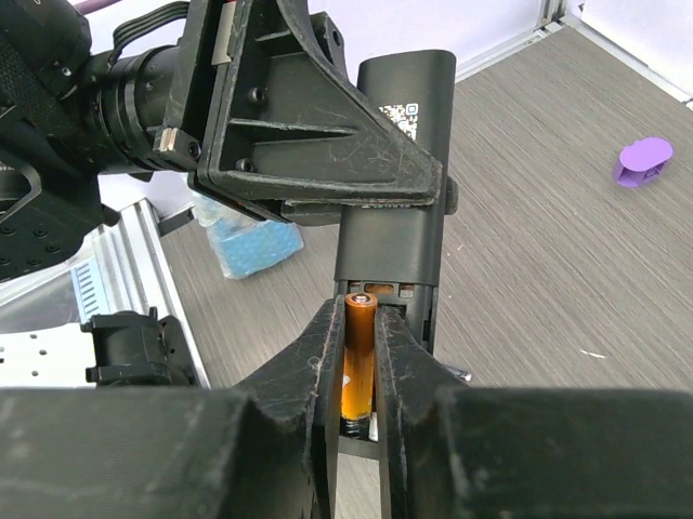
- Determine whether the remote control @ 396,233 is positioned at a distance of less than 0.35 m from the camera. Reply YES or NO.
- YES
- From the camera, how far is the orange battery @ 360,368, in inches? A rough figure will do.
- 6 in
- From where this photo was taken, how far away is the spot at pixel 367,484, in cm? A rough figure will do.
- 45 cm
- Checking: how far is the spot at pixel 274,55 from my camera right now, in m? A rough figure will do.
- 0.19 m
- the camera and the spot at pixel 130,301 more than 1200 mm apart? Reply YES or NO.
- NO
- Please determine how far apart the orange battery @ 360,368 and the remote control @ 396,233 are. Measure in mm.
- 50 mm
